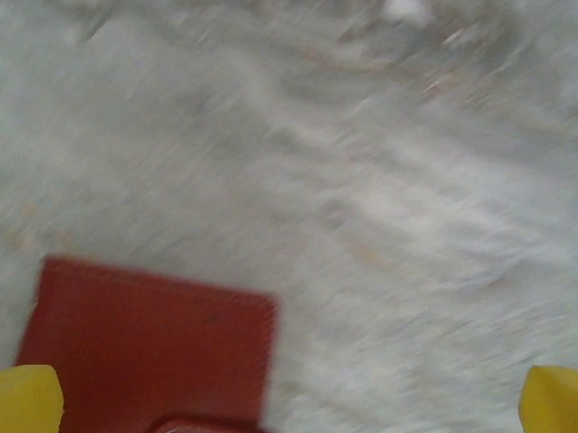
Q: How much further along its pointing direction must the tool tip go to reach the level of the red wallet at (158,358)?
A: I'd say 40 mm.
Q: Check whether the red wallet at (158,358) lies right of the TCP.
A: no
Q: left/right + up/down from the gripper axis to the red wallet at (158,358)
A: You'd move 40 mm left and 28 mm down.
